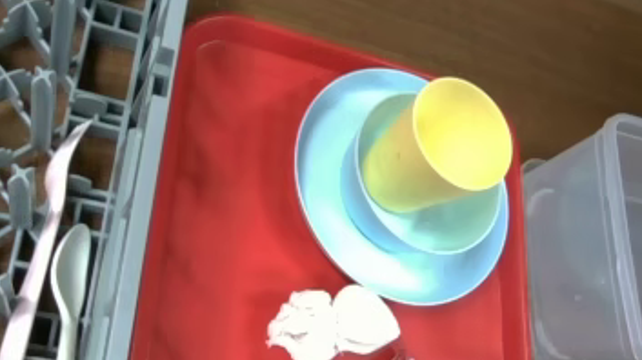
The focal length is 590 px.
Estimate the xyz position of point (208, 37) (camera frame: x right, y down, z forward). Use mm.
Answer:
(-83, -103, 434)

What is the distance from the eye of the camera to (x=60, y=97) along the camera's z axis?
14.40 inches

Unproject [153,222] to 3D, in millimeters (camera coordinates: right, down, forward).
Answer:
(-108, 27, 371)

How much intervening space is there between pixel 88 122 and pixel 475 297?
1.020ft

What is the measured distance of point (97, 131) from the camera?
370 millimetres

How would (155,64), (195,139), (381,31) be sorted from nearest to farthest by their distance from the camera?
(155,64) → (195,139) → (381,31)

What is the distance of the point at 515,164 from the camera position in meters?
0.51

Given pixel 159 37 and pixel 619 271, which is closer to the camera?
pixel 159 37

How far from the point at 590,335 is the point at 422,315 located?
114 millimetres

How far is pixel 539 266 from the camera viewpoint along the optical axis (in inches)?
19.12

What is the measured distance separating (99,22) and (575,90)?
443 millimetres

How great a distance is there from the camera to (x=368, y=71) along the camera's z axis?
1.546 feet

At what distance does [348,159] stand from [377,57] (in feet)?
0.38

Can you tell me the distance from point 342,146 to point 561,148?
0.23 m

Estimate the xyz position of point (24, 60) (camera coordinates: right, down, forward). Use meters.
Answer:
(-0.191, -0.077, 0.369)

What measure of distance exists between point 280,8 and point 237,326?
0.26 meters

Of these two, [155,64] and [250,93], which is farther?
[250,93]

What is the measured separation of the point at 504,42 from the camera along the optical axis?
58.2cm

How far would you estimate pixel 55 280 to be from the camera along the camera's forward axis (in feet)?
1.05

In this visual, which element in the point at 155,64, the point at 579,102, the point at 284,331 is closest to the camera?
the point at 155,64

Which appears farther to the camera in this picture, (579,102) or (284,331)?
(579,102)

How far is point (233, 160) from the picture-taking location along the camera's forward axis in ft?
1.36

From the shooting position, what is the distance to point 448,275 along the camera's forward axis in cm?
44.2
